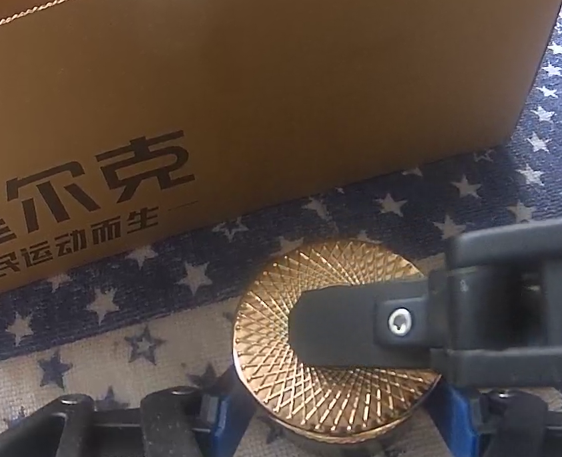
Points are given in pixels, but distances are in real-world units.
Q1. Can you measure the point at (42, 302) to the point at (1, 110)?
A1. 9.6 cm

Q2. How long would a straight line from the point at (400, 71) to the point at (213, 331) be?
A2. 12.4 cm

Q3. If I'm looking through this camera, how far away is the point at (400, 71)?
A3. 18.1 cm

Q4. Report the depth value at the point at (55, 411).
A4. 8.9 cm

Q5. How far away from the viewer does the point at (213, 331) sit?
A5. 19.1 cm

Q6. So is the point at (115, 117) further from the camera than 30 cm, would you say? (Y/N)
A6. N

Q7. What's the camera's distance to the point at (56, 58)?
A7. 12.6 cm

